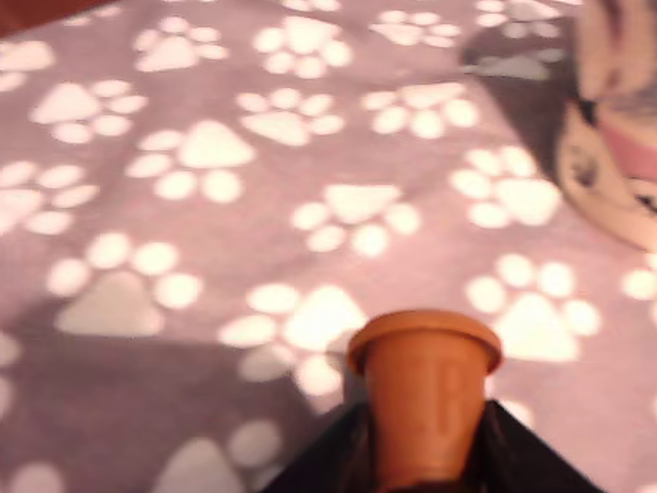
Question: I want to know how far the brown-orange capsule at x=424, y=398 is from the camera. Answer in centimetres.
Answer: 11.7

Question: Report the depth value at point x=94, y=401. Answer in centimetres.
Answer: 14.7

Question: What's the as-the-crow-flies distance from point x=320, y=269 to the brown-orange capsule at x=424, y=398? Answer in centimetres.
Answer: 6.1

Question: What distance is there between point x=424, y=202 and point x=515, y=108? Answer in centimetres.
Answer: 5.1

Question: From the camera, how far is point x=528, y=205? Answer in centimetres.
Answer: 18.7

Question: With point x=23, y=414 as zero, what's the depth of point x=515, y=108? Answer in centimetres.
Answer: 6.7

